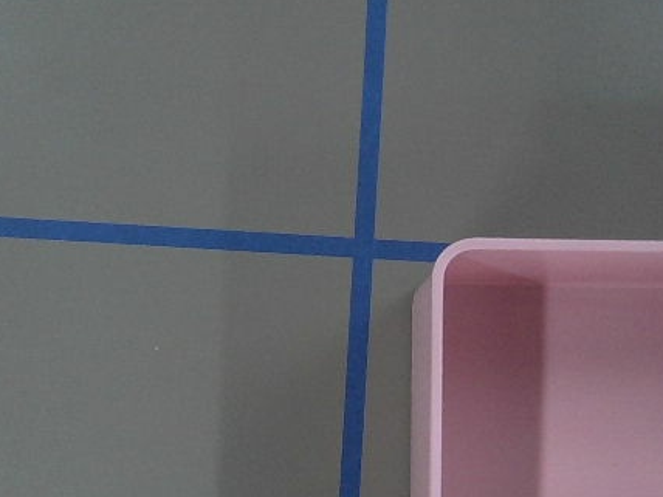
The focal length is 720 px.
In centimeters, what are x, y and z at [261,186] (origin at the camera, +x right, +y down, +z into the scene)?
(-3.6, -3.1, 36.4)

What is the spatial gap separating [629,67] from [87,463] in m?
0.337

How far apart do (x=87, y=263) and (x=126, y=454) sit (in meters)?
0.097

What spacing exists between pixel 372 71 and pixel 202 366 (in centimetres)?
17.2

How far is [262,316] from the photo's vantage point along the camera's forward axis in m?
0.357

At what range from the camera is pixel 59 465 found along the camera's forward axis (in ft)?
1.131

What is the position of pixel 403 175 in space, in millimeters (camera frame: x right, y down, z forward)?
(36, -36, 368)

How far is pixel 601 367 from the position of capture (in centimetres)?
36.0

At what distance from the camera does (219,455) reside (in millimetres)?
349

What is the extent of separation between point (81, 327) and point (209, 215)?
0.280 feet

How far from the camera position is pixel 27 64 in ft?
1.200

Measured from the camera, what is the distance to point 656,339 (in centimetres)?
36.3

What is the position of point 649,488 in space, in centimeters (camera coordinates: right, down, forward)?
(15.5, 11.7, 35.4)

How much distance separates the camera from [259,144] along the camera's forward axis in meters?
0.367

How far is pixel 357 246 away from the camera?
364mm

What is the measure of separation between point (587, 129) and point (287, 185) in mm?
153

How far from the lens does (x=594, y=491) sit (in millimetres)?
353

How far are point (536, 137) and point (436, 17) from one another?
0.079 m
